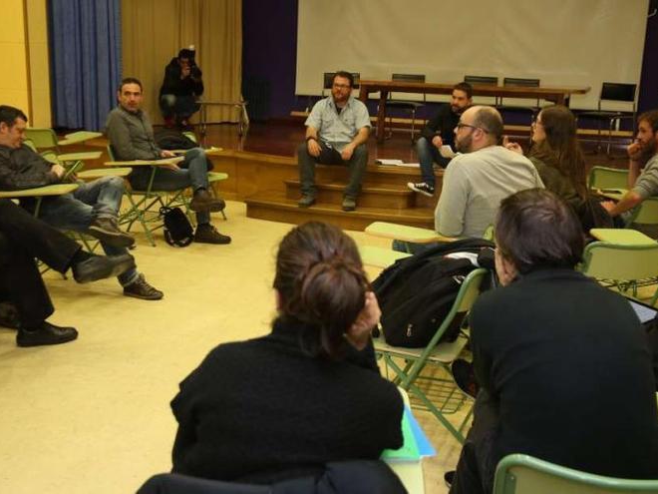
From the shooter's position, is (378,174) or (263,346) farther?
(378,174)

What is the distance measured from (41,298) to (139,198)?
3.52 meters

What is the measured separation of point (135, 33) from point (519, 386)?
8.46 meters

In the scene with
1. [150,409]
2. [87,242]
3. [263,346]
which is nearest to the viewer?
[263,346]

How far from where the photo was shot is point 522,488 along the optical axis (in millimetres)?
1319

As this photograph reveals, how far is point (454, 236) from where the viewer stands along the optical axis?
10.6ft

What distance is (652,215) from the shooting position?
4.01 m

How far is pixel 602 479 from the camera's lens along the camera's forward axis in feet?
3.90

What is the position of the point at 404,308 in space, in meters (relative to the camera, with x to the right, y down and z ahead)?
(0.25, 0.21, 2.45)

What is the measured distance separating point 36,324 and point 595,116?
749 cm

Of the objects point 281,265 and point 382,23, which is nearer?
point 281,265

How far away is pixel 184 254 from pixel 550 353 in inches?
154

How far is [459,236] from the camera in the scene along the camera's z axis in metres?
3.23

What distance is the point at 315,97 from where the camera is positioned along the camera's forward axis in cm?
1106

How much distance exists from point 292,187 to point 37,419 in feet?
13.4

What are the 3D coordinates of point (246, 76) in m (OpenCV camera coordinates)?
(-1.27, -2.64, 11.30)

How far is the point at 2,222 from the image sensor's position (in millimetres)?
3272

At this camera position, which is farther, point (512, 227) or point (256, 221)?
point (256, 221)

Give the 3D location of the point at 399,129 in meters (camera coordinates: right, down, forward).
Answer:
(1.01, -1.69, 10.43)

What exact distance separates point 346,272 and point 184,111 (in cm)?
821

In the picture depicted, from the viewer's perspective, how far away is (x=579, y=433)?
1399 mm

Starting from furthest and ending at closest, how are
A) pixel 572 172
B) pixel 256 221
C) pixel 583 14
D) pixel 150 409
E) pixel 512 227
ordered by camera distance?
pixel 583 14
pixel 256 221
pixel 572 172
pixel 150 409
pixel 512 227

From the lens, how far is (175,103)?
8969 millimetres
